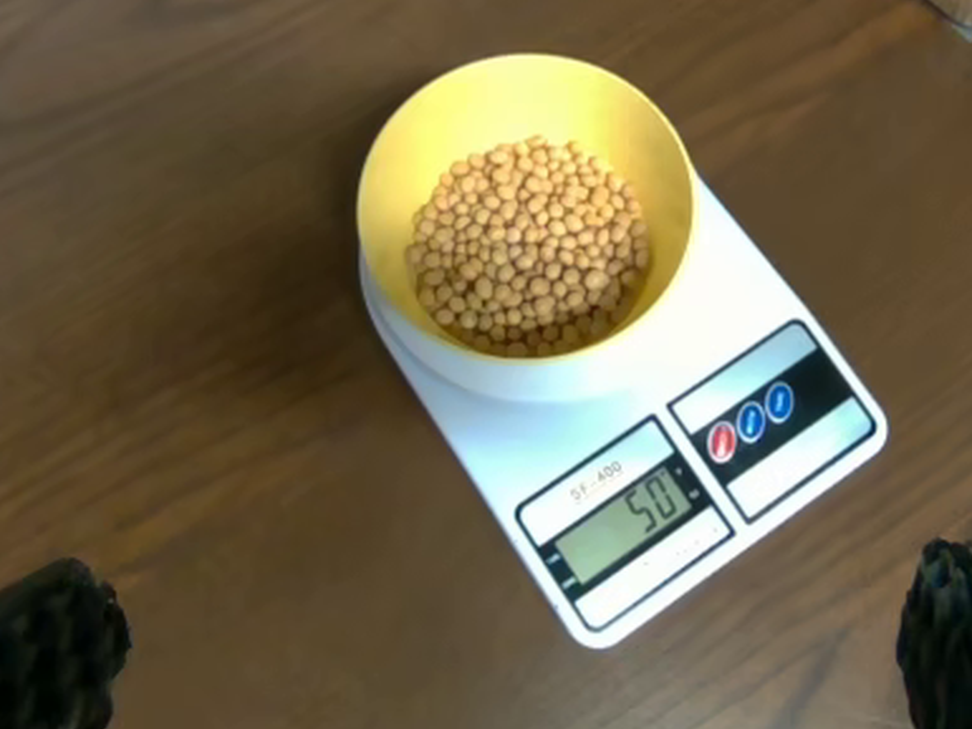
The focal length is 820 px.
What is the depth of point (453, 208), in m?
0.33
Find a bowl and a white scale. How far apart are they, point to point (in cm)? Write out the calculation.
Bowl: at (516, 97), depth ~ 32.1 cm
White scale: at (640, 480), depth ~ 32.0 cm
Difference in the image plane ~ 15.7 cm
Depth difference = 32.1 - 32.0 = 0.1 cm
Total distance = sqrt(difference in the image plane**2 + depth difference**2) = sqrt(15.7**2 + 0.1**2) = 15.7 cm
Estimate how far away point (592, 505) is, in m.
0.32
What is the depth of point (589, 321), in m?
0.31
